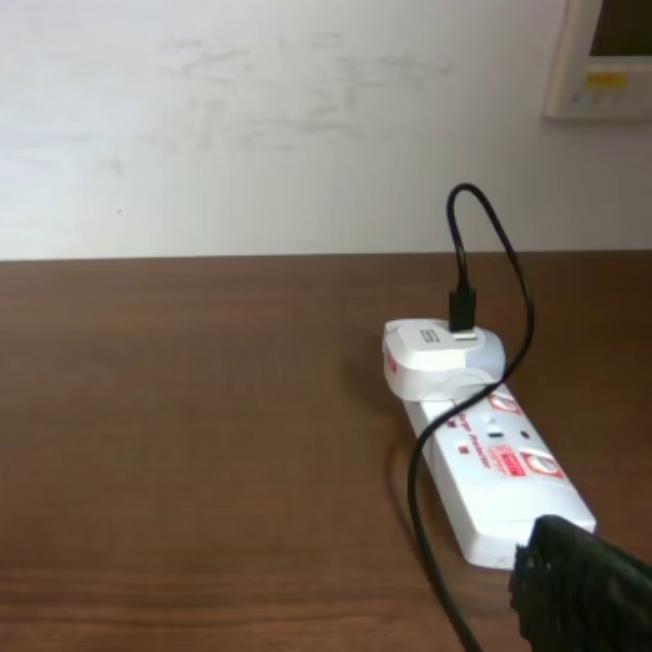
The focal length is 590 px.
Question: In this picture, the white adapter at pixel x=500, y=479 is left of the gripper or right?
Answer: The white adapter at pixel x=500, y=479? right.

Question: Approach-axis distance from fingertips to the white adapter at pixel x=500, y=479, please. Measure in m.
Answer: Something like 0.172 m.

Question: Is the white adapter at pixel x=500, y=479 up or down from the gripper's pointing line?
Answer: It's down.

